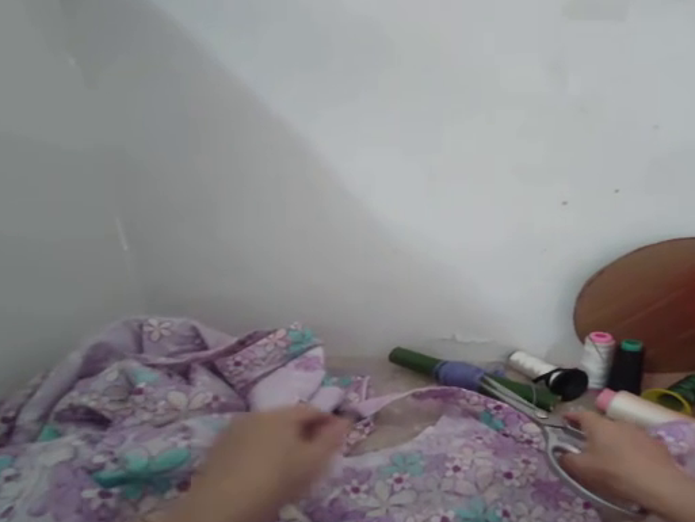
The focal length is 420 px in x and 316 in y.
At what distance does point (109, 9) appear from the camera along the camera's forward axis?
660 mm

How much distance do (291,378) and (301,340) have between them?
8.0 cm

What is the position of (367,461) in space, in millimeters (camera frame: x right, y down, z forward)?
(22, 296, 452)

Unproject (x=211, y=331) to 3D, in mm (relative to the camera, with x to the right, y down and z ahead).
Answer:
(-187, 136, 651)

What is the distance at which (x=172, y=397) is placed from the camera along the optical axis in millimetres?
450

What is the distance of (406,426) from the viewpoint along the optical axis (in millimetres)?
512

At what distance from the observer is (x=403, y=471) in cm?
42.2

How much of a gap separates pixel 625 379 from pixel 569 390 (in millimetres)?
80

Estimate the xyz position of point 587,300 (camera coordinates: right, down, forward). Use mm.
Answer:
(339, 73, 544)

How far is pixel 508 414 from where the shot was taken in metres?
0.473

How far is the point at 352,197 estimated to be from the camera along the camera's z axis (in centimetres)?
66.3

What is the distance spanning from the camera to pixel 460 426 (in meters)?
0.490

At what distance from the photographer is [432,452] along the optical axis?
43.8 centimetres

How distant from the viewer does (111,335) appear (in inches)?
23.22
